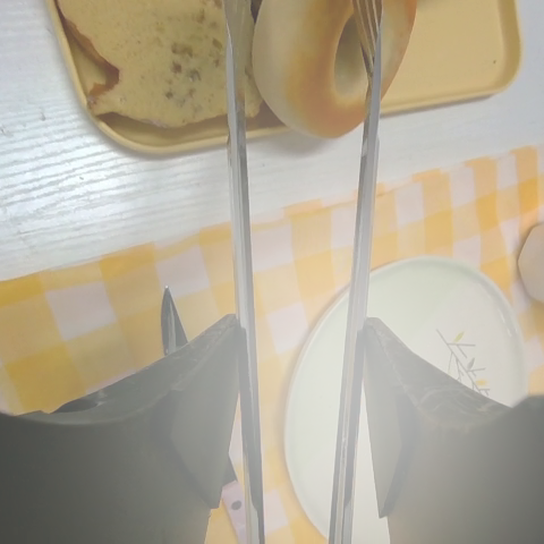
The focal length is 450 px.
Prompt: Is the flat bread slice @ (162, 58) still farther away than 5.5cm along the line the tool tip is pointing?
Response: yes

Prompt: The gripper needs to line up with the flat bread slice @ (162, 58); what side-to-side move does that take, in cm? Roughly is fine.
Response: left by 7cm

